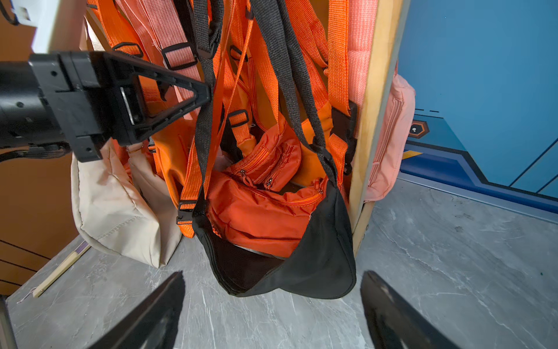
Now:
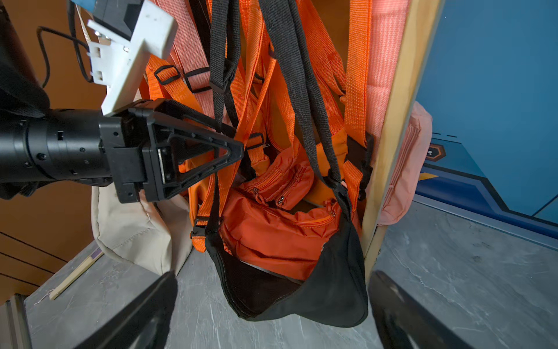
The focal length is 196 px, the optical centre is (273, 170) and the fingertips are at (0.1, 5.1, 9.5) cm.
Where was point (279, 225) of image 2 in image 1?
[268, 205]
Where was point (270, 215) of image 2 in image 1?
[259, 196]
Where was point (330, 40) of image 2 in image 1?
[310, 7]
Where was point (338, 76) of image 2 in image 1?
[321, 46]
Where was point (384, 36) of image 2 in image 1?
out of view
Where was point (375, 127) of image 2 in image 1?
[358, 95]
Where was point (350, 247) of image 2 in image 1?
[337, 212]
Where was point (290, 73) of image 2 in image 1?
[269, 31]
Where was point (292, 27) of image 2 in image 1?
out of view
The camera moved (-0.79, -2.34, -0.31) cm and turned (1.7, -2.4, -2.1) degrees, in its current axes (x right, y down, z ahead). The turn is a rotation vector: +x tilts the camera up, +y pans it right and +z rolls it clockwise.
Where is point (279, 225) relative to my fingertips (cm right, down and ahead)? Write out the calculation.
Same point in image 1: (268, 205)
Lens distortion: small, but non-square pixels can throw off triangulation
Depth by eye ≈ 35.6 cm
Right of the camera ≈ 1.2 cm
Down from the camera ≈ 9.3 cm
Offset = (right, down, depth) - fingertips = (1.2, 9.3, 35.6) - (0.1, 5.1, 9.5) = (1.1, 4.2, 26.1) cm
Would the fingertips close on that exact spot? no
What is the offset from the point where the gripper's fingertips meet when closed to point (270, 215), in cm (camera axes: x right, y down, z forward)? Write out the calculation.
Same point in image 1: (259, 196)
Lens distortion: small, but non-square pixels can throw off triangulation
Depth by eye ≈ 36.2 cm
Right of the camera ≈ -0.4 cm
Down from the camera ≈ 7.7 cm
Offset = (right, down, depth) - fingertips = (-0.4, 7.7, 36.2) - (0.1, 5.1, 9.5) = (-0.5, 2.6, 26.7) cm
Would the fingertips close on that exact spot? no
